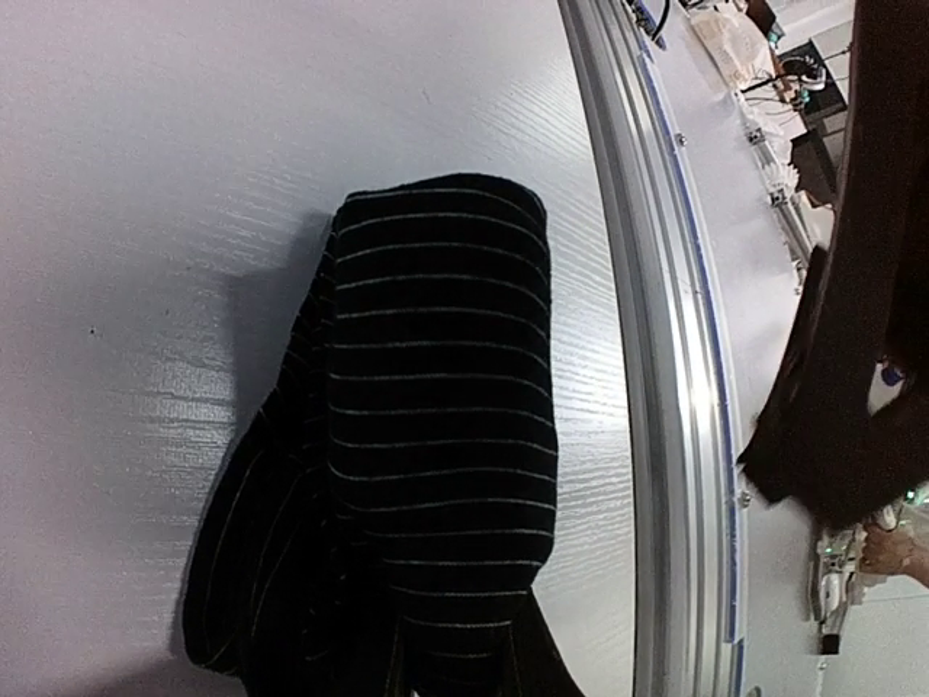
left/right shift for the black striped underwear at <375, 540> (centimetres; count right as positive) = -1.2
